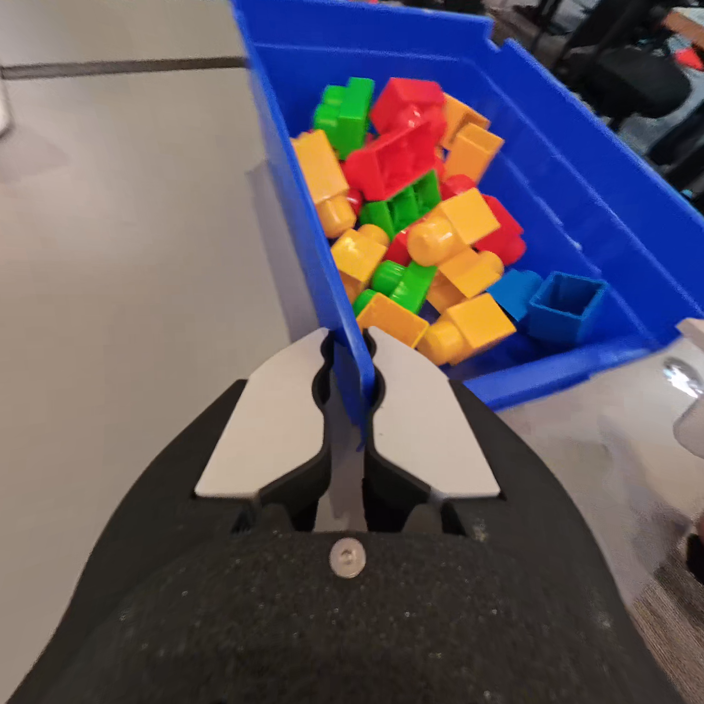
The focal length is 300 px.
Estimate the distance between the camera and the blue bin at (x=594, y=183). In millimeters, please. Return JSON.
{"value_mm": 200}
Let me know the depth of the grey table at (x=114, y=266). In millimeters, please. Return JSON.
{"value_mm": 204}
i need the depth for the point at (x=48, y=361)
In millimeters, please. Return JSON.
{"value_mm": 171}
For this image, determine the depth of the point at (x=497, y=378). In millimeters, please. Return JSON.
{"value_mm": 150}
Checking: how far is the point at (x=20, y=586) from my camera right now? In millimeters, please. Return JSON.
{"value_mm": 129}
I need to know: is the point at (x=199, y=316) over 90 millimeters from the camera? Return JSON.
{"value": true}
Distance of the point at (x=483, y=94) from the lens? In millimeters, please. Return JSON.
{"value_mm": 259}
